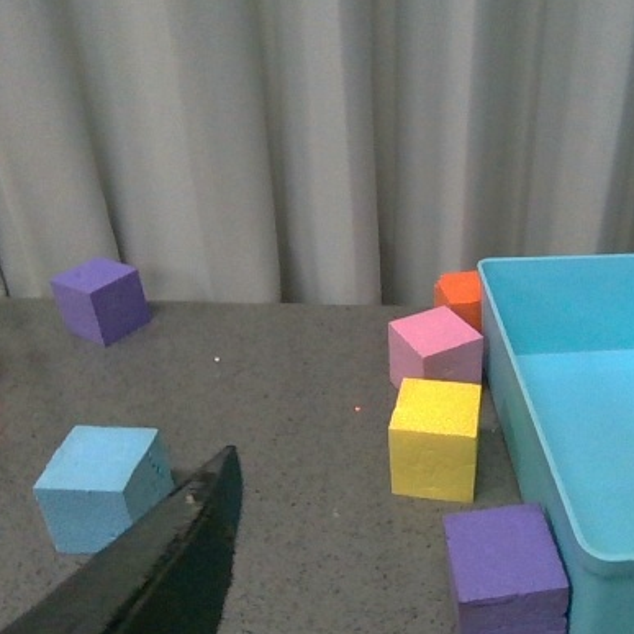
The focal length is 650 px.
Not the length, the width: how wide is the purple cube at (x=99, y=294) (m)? About 0.085 metres
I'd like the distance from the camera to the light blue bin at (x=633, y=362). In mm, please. About 612 millimetres
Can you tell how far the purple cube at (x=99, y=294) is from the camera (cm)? About 63.0 centimetres
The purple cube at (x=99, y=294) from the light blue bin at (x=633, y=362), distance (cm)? About 51.5 centimetres
